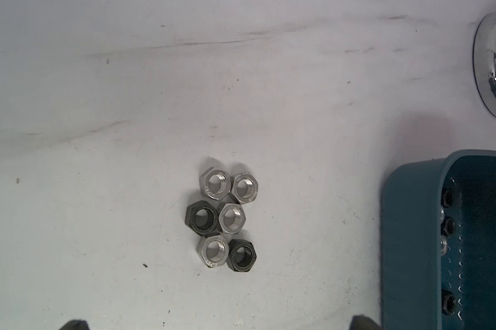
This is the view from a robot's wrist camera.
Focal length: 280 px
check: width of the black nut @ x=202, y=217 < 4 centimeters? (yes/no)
yes
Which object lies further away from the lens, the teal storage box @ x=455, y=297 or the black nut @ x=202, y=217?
the teal storage box
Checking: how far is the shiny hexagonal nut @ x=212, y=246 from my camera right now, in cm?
approx. 22.8 centimeters
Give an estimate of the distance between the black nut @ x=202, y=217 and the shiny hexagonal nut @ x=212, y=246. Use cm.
approx. 2.5 centimeters
